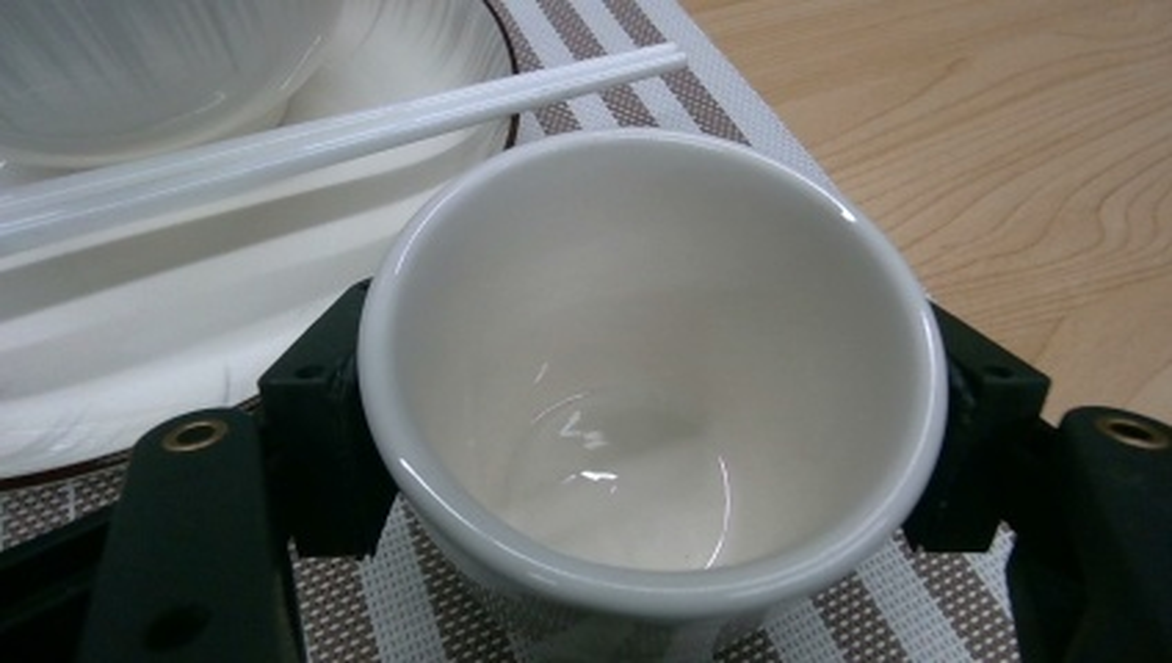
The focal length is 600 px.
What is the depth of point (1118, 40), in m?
0.223
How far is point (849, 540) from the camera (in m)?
0.061
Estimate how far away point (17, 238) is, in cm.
11.1
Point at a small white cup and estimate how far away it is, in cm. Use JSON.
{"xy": [650, 374], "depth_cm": 11.8}
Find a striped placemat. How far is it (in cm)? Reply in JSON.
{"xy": [885, 609], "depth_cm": 11.7}
